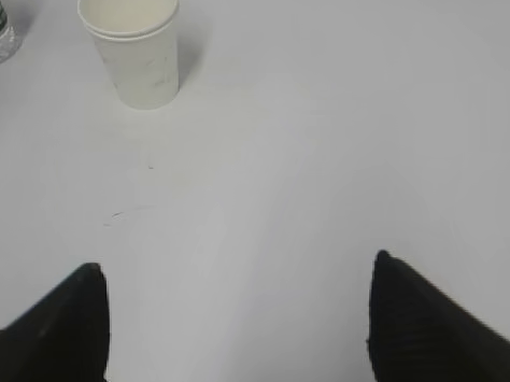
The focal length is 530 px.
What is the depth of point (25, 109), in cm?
44.9
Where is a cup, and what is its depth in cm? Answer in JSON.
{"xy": [127, 9], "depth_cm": 41.3}
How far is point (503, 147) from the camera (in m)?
0.425
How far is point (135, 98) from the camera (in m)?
0.431
